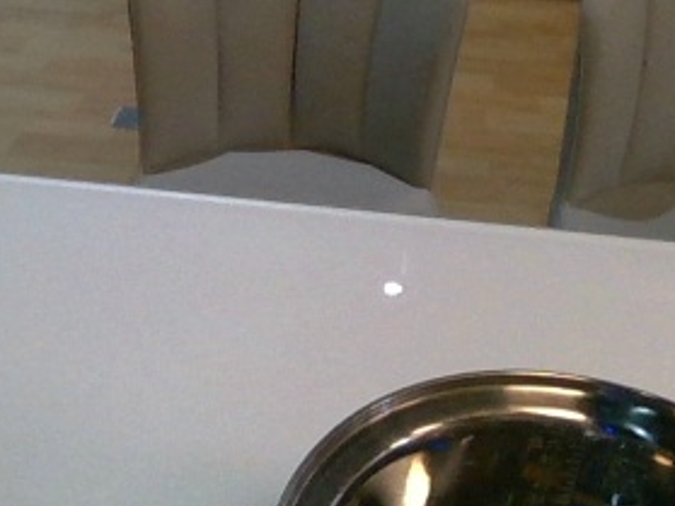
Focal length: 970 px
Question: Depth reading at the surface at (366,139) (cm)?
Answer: 141.8

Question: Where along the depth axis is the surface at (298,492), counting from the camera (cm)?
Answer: 37.1

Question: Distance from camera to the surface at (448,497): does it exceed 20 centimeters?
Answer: Yes

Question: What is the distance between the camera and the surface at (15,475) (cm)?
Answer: 54.9

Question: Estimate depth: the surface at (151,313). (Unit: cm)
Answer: 69.1

